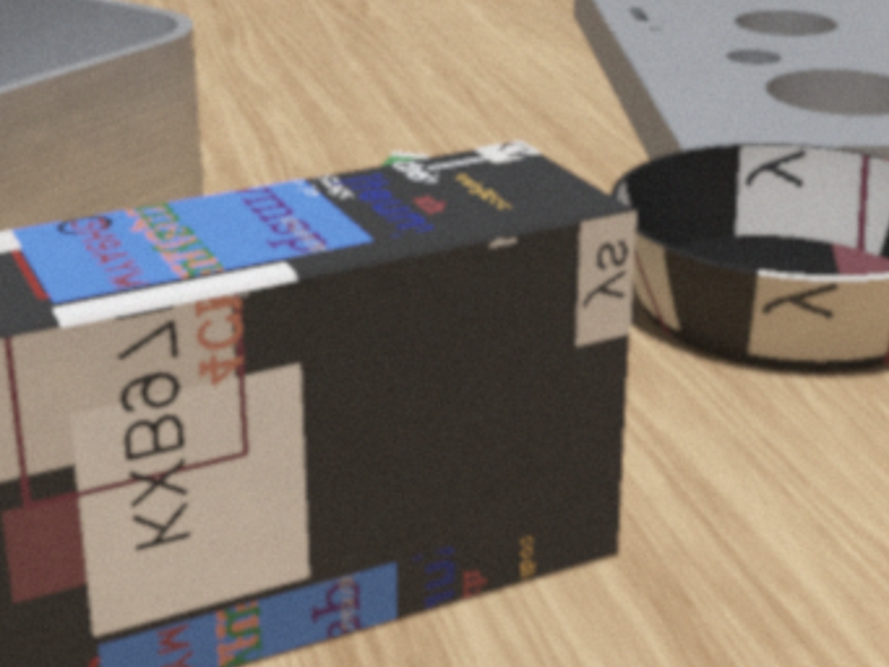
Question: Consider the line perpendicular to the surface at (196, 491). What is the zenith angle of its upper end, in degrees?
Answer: 90 deg.

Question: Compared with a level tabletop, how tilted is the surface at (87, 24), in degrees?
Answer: 90 deg.

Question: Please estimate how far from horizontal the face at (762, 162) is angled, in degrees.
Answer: 76 deg.

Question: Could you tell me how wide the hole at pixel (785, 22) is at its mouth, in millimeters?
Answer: 33 mm.

